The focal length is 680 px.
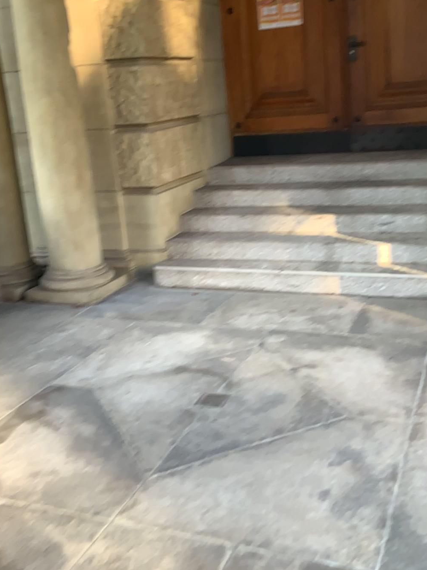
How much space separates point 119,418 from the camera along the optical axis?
3362 millimetres

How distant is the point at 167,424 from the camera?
3.25m

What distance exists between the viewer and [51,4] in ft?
15.7

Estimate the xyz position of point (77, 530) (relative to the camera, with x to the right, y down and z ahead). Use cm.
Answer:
(-50, 89, 255)

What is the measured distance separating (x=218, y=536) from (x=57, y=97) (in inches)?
140

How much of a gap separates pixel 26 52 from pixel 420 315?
3291mm

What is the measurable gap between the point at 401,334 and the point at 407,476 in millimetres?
1489

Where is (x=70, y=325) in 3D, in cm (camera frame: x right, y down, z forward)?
(-98, 27, 470)

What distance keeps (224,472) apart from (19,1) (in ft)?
11.8

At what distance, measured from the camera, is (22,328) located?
472 cm

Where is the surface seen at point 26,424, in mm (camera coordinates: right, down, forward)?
(-915, 679, 3384)

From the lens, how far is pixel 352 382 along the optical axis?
11.5 ft

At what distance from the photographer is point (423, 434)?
2973 mm

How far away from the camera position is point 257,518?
2526 millimetres

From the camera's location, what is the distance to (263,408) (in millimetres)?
3333

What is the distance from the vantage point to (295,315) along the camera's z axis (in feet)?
14.8
